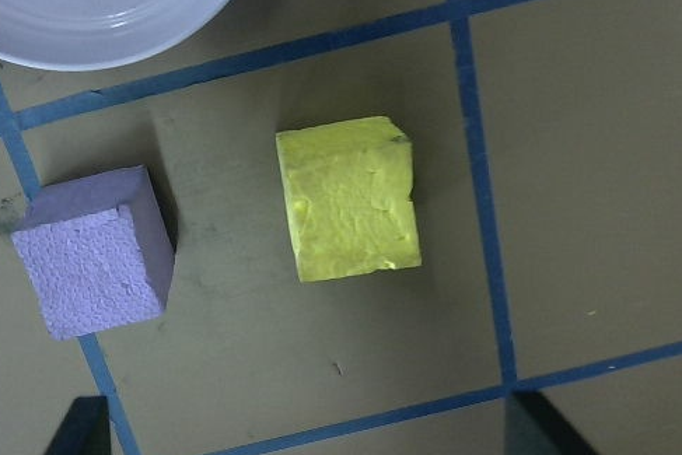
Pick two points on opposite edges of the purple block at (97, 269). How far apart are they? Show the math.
True size: about 7.8 cm
Edges: (77, 181), (111, 326)
Apparent size = sqrt((111 - 77)^2 + (326 - 181)^2) = 149 px
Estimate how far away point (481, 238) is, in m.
0.37
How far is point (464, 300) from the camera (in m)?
0.38
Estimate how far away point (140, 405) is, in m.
0.40
